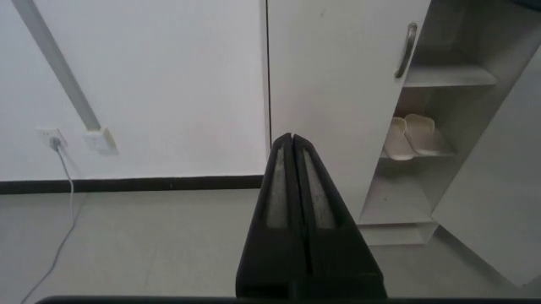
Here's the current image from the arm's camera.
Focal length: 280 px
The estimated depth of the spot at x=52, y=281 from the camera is 79.4 centimeters.
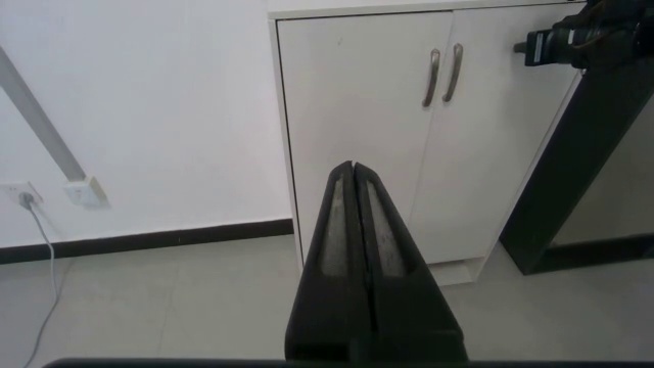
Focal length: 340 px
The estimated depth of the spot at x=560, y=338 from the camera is 81.8 centimeters.
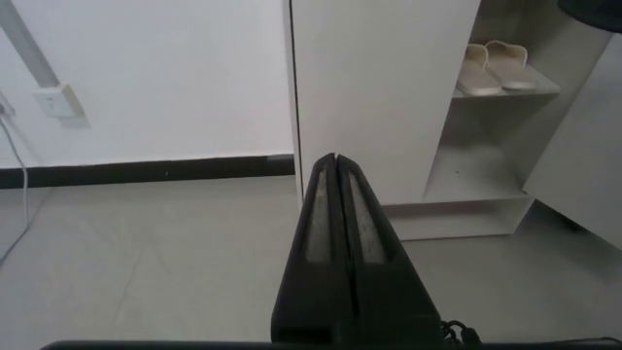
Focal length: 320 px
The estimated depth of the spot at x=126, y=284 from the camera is 64.5 centimeters.
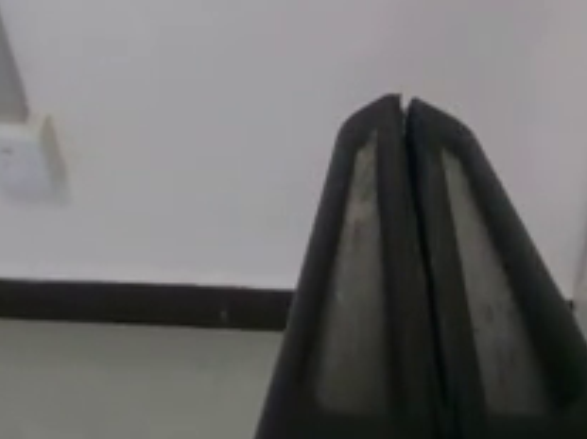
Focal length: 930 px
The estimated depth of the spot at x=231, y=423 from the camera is 92.4 centimeters.
